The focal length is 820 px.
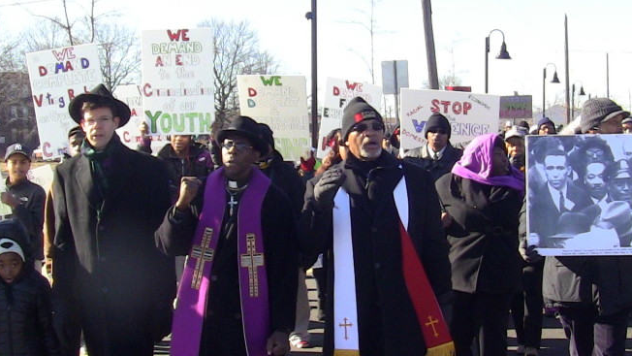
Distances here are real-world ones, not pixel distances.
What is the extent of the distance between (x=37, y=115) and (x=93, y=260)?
16.3ft

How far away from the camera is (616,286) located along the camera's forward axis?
4.65 m

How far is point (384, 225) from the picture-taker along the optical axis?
421 cm

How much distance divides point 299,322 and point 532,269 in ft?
7.06

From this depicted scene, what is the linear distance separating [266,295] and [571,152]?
76.9 inches

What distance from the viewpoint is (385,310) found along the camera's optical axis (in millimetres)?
4175

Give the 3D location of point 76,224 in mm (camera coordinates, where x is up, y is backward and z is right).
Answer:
(-254, -4537, -1304)

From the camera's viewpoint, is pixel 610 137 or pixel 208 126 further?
pixel 208 126

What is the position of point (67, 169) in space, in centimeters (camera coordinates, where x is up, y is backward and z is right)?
(5, -461, -137)

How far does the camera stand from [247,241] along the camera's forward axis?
422 centimetres

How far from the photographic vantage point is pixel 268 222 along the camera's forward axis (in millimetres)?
4310

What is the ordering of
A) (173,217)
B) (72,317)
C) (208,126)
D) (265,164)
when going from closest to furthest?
(173,217) → (72,317) → (265,164) → (208,126)

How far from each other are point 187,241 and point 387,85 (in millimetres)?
11347

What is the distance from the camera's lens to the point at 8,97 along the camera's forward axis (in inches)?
2576

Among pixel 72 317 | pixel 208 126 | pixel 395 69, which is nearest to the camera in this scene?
pixel 72 317

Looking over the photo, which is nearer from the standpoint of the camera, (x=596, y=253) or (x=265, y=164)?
(x=596, y=253)

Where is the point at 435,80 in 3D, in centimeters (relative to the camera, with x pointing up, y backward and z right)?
(196, -1640, 242)

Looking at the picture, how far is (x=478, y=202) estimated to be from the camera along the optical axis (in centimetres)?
559

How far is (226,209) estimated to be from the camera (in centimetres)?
428

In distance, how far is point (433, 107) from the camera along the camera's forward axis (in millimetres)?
11541

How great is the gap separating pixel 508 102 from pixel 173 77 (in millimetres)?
20657

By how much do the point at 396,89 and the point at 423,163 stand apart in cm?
768
